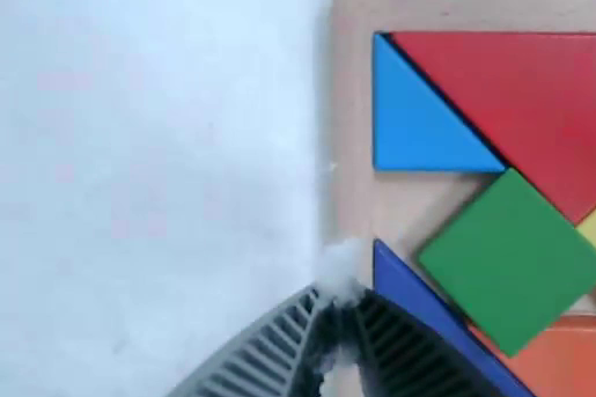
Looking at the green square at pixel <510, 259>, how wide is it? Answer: 3.8 cm
